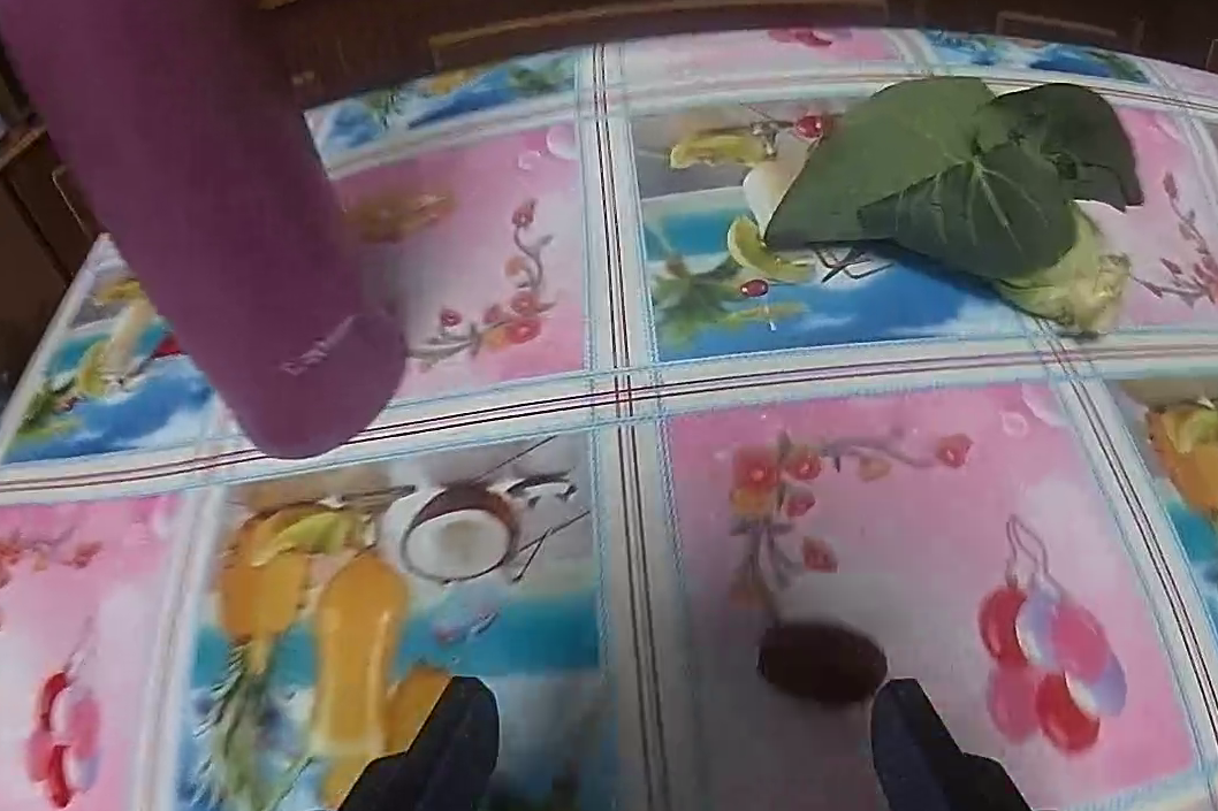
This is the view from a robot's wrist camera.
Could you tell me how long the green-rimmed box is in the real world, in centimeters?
not in view
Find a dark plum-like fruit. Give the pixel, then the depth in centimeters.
(822, 662), 16.1 centimetres
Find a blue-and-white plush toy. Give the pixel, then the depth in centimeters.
not visible
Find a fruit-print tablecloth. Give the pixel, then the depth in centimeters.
(922, 441), 19.3 centimetres
